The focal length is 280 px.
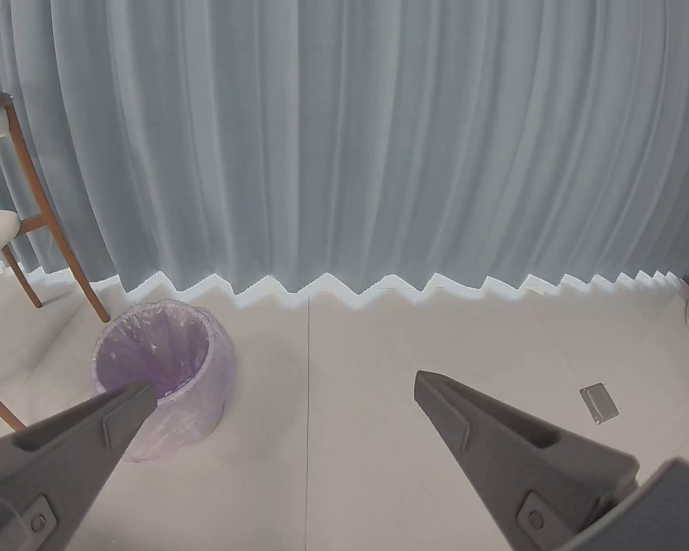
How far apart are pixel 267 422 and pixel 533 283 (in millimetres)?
980

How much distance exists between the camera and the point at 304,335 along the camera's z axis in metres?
0.772

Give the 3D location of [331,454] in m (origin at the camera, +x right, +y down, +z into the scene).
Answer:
(-0.014, 0.371, 0.541)

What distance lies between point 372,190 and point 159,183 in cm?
54.8

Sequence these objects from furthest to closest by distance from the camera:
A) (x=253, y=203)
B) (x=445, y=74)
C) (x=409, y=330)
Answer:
(x=409, y=330)
(x=253, y=203)
(x=445, y=74)

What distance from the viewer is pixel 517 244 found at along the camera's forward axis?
0.845 metres

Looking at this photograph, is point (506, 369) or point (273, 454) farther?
point (506, 369)

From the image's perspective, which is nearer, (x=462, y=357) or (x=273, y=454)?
(x=273, y=454)

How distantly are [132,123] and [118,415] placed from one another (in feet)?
2.566

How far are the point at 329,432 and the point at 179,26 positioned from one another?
99.9 cm

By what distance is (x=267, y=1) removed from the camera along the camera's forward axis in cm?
41.1

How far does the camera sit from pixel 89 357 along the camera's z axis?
1.906ft

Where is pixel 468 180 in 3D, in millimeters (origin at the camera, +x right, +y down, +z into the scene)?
(329, -235, 695)

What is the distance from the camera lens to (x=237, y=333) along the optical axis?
29.36 inches

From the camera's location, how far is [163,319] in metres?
0.483

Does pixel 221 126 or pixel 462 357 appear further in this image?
pixel 462 357

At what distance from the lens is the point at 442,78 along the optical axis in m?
0.559

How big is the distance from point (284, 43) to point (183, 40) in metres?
0.272

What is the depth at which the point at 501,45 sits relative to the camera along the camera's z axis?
1.606 ft

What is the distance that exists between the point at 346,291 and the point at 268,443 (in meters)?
0.510

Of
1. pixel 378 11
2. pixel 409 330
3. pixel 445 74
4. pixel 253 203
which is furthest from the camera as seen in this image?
pixel 409 330

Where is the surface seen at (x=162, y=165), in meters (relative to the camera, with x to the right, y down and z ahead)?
(-0.451, -0.274, 0.577)

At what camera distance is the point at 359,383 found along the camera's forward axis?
2.230 feet
